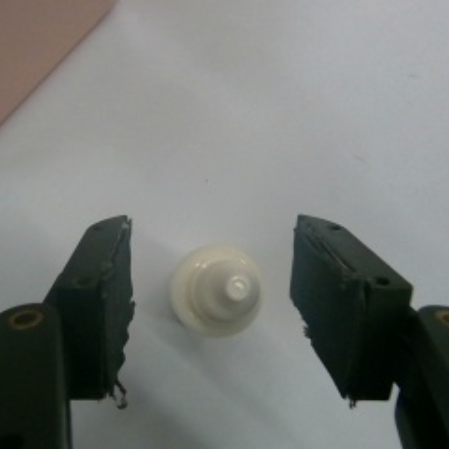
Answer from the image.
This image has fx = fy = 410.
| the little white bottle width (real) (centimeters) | 4.1 |
